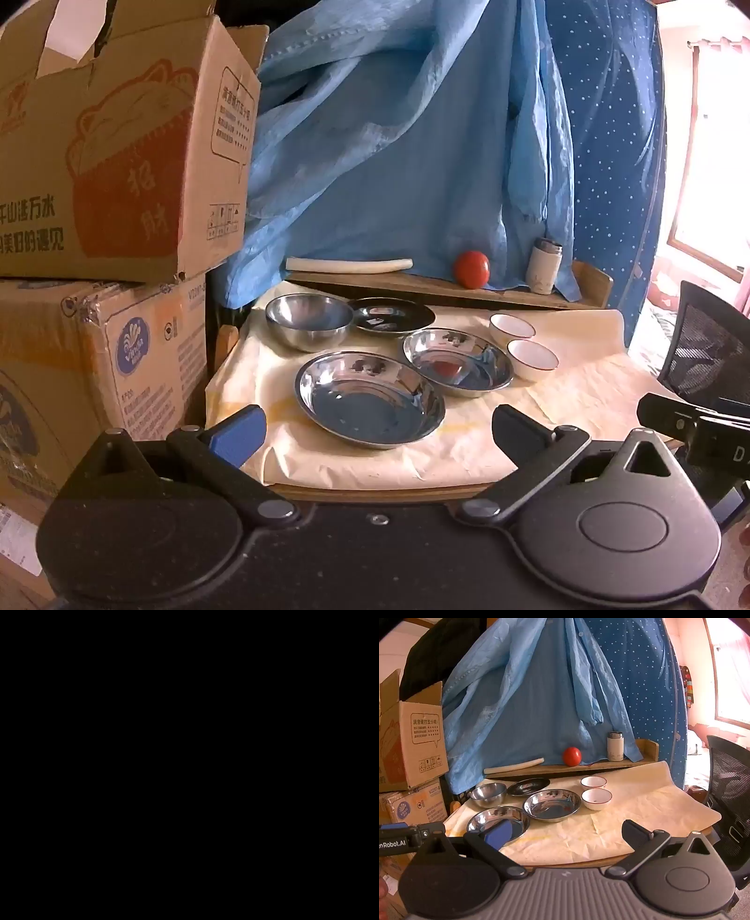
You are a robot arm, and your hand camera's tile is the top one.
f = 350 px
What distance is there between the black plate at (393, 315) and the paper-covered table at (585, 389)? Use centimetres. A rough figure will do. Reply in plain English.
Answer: Straight-line distance, the black plate at (393, 315) to the paper-covered table at (585, 389): 39 centimetres.
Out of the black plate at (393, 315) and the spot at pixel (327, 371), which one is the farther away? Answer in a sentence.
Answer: Checking the black plate at (393, 315) against the spot at pixel (327, 371), the farther from the camera turns out to be the black plate at (393, 315).
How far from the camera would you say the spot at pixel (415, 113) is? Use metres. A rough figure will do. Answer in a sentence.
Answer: Looking through the camera, the spot at pixel (415, 113) is about 0.44 metres away.
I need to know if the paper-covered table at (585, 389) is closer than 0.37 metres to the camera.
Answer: no
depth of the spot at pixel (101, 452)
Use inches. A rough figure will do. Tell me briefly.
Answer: The depth of the spot at pixel (101, 452) is 3 inches.
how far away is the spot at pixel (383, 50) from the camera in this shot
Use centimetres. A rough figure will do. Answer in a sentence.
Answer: The camera sees the spot at pixel (383, 50) at a depth of 41 centimetres.
